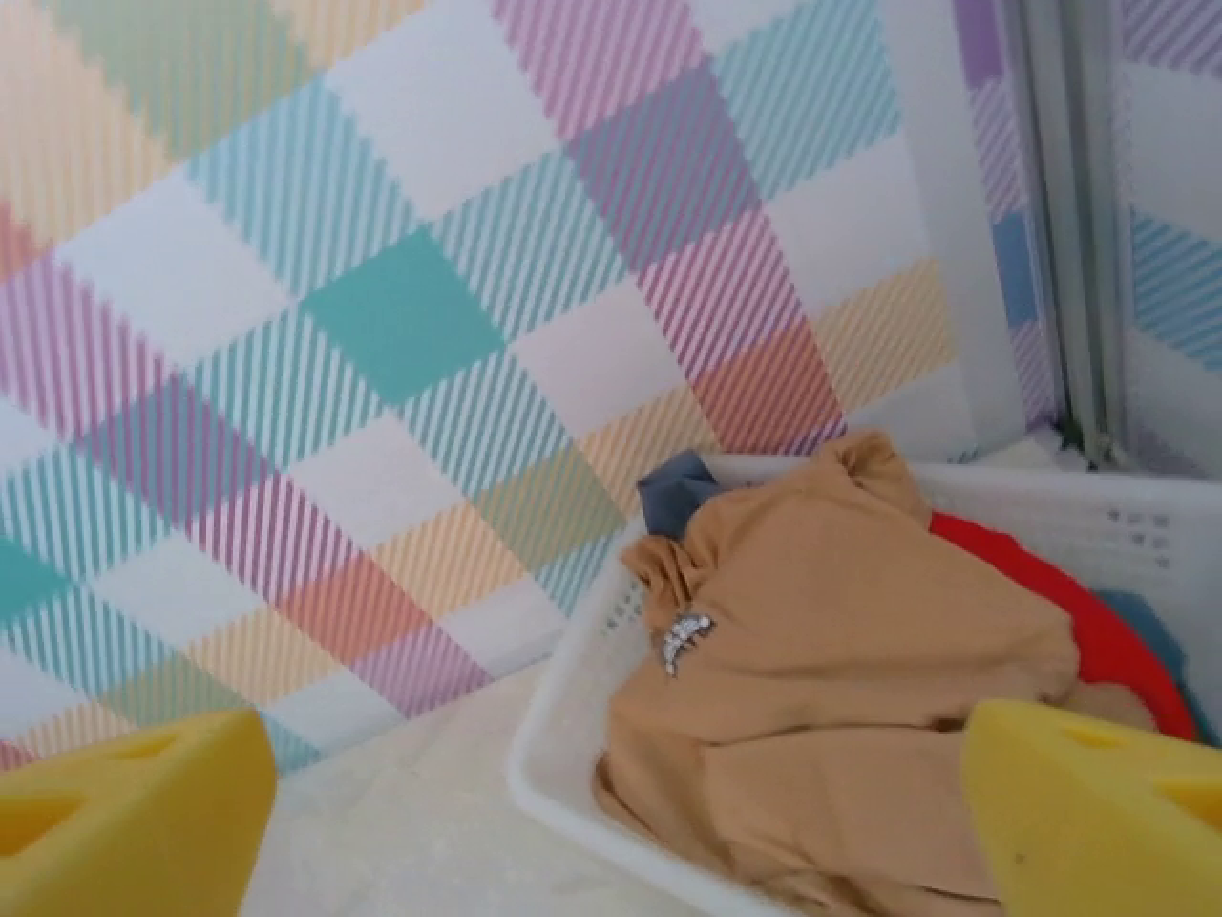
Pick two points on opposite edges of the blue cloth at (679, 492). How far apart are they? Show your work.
Actual size ≈ 5.3 cm
Edge pixels: (646, 520), (708, 470)
Apparent size = sqrt((708 - 646)^2 + (520 - 470)^2) = 80 px
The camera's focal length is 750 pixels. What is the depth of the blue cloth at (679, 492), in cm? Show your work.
Distance from the camera = focal length * actual size / apparent size = 750 * 5.3 / 80 = 49.7 cm
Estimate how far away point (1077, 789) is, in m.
0.071
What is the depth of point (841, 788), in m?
0.331
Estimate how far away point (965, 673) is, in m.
0.337
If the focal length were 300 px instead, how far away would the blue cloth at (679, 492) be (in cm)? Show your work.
Distance from the camera = focal length * actual size / apparent size = 300 * 5.3 / 80 = 19.9 cm
